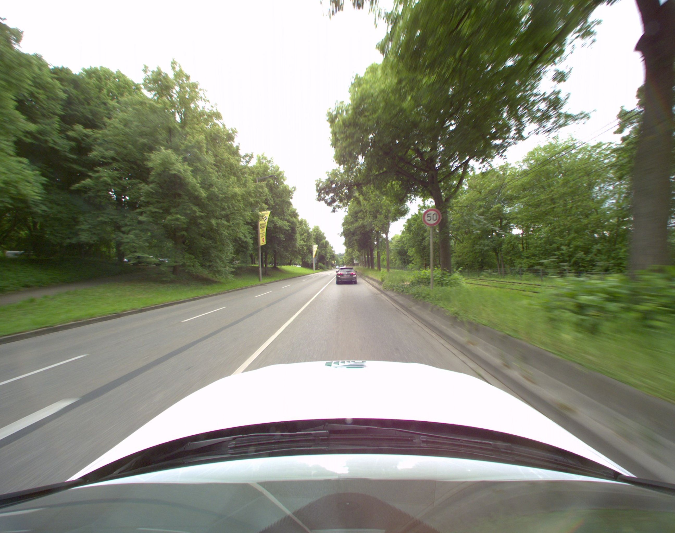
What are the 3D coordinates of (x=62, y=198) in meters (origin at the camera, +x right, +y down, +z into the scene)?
(-17.56, -4.12, 15.88)

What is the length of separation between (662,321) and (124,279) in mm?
23776

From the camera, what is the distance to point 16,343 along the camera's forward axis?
588 centimetres

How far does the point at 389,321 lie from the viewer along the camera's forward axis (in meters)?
6.90

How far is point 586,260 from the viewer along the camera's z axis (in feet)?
63.5

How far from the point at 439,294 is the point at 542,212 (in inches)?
1011

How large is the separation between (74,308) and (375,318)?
429 inches

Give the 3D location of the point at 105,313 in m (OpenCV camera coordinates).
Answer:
(-8.08, 1.65, 8.63)

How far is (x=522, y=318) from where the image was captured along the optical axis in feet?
13.5

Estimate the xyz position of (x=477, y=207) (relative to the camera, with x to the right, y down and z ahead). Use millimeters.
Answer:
(15727, -6593, 29368)

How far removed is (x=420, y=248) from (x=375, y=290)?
43.8 meters

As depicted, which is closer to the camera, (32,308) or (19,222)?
(32,308)

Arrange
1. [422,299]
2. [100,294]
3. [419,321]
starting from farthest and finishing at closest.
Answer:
[100,294] > [422,299] > [419,321]

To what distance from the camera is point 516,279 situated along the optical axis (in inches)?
947

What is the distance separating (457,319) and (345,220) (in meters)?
30.1

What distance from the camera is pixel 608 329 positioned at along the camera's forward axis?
3.19m

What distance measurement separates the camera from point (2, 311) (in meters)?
8.15

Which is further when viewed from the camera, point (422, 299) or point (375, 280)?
point (375, 280)

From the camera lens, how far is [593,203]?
18.0 m

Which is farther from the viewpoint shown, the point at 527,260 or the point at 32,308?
the point at 527,260

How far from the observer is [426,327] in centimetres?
612

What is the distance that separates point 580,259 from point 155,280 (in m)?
31.0

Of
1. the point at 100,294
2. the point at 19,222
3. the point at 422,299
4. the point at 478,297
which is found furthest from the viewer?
the point at 19,222
